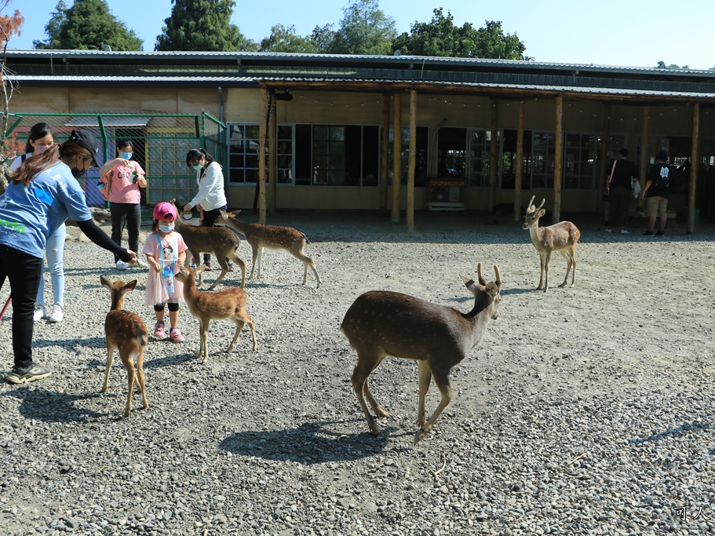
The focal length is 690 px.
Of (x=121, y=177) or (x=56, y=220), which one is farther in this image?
(x=121, y=177)

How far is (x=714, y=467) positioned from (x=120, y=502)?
3535 millimetres

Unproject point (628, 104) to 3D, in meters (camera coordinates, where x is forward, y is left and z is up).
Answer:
(20.60, -8.09, 4.88)

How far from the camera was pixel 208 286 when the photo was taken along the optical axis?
9.56m

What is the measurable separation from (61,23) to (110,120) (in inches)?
1372

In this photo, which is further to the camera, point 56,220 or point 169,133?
point 169,133

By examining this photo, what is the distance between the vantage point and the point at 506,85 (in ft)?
54.4

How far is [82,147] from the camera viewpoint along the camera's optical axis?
625cm

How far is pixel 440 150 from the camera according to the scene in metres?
21.2

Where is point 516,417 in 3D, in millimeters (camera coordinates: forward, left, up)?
(5041, -1157, -1088)

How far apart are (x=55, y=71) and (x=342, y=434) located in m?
19.1

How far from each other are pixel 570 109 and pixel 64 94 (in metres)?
14.9

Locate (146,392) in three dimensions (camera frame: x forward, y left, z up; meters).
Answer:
(5.41, 1.64, -0.97)

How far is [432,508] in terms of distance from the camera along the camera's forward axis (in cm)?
382

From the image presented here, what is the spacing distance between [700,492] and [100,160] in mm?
17398

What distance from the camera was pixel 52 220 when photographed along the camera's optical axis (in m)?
5.64

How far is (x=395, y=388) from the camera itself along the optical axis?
18.5 feet

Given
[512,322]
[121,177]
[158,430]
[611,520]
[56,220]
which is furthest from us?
[121,177]

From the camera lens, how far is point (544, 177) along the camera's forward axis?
22020 mm

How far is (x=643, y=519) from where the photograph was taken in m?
3.70

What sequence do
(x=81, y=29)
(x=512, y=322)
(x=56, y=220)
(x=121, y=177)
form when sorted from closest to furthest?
(x=56, y=220)
(x=512, y=322)
(x=121, y=177)
(x=81, y=29)

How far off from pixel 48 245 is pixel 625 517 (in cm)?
582

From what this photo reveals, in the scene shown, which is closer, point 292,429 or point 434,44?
point 292,429
